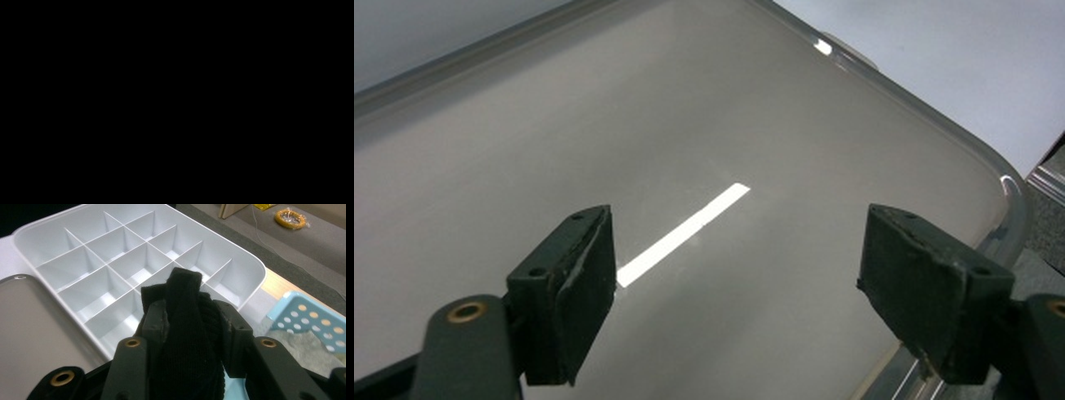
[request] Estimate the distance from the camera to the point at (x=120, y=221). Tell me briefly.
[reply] About 36 centimetres.
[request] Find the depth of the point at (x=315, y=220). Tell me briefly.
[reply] Around 172 centimetres.
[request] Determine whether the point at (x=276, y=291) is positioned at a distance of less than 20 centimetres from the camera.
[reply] no
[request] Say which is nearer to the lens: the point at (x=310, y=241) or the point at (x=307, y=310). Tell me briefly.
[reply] It looks like the point at (x=307, y=310) is nearer.
